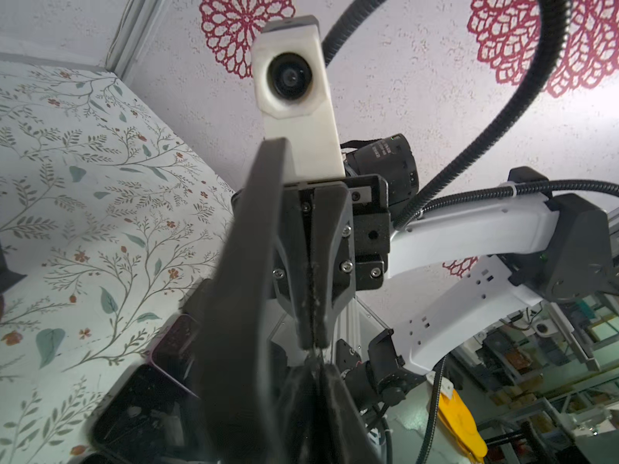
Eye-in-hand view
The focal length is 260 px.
<question>Tell me by how much pixel (147, 134) is farther from the camera than pixel (40, 137).</question>
<answer>170 mm farther.</answer>
<question>Tell me by how much pixel (104, 55) is farther from the camera than pixel (115, 143).</question>
<answer>126 mm farther.</answer>
<question>Tell me by how much pixel (119, 262) is farther from the camera than pixel (385, 202).</question>
<answer>160 mm farther.</answer>
<question>Could you estimate how far pixel (355, 343) is from the camera?</question>
<answer>Estimated at 607 mm.</answer>
<question>Measure pixel (147, 134) to pixel (40, 137), straight line.</question>
<answer>approx 185 mm</answer>
